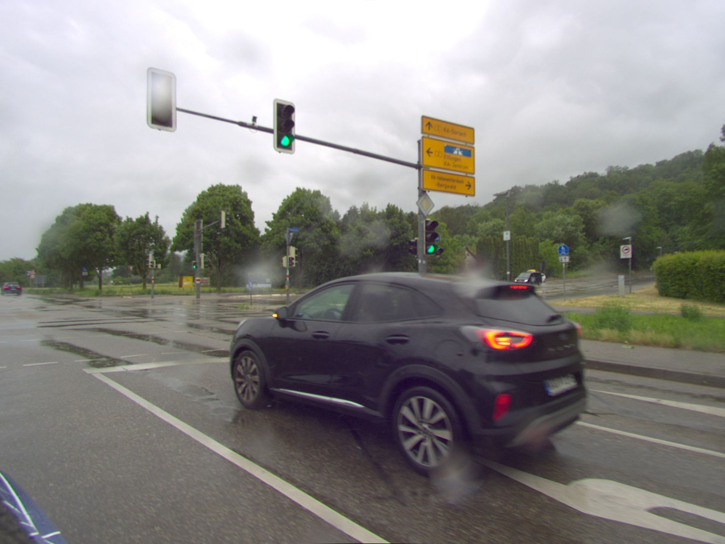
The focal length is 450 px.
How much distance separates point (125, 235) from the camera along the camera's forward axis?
174ft

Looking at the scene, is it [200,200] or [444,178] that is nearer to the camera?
[444,178]

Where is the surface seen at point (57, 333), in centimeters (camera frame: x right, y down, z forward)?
(-870, 171, 1312)

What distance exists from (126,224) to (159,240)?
4879 mm

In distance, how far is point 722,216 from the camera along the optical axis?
73.0m

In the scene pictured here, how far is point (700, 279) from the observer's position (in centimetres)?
2394

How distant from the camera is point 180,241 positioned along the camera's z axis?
48.7 meters

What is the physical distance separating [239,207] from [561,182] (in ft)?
120

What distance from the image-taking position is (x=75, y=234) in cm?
5574

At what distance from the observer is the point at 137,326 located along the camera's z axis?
597 inches

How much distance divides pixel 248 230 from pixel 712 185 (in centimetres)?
7269

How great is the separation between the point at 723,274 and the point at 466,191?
15.6m

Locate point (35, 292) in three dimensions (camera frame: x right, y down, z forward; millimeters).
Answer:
(-41946, 2585, 59100)

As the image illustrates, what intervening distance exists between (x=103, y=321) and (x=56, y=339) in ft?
19.1

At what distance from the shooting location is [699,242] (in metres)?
72.5

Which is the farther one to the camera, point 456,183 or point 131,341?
point 456,183

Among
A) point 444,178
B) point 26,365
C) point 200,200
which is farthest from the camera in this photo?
point 200,200

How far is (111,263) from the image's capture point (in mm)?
67430

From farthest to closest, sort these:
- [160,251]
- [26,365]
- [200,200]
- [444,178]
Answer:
[160,251]
[200,200]
[444,178]
[26,365]

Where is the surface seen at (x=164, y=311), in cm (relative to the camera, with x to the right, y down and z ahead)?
(-1031, 198, 2385)

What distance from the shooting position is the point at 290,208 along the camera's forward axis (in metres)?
50.7

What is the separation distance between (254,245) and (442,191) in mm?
39964

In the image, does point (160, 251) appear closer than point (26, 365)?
No
